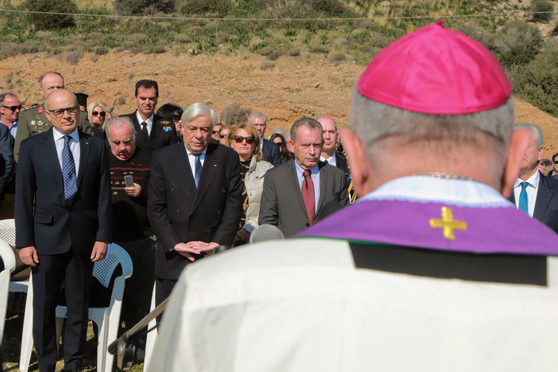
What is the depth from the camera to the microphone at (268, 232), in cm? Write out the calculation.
Edge pixels: (249, 241), (284, 236)
True span across the line of sight: about 8.5 cm
Span in pixels = sqrt((284 - 249)^2 + (241 - 236)^2) = 35 px
Focal length: about 540 px
Distance from the camera = focal length * true span / span in pixels = 540 * 8.5 / 35 = 131.1 cm
